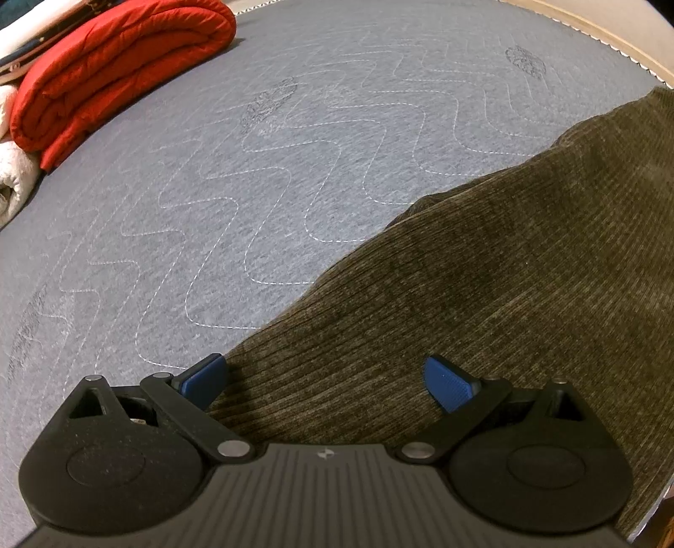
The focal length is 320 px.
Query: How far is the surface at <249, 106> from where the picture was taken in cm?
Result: 38.4 cm
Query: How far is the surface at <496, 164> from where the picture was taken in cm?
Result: 23.8 cm
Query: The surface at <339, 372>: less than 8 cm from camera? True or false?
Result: false
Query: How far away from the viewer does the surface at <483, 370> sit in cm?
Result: 13.7 cm
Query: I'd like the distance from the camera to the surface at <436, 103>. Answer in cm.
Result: 30.7 cm
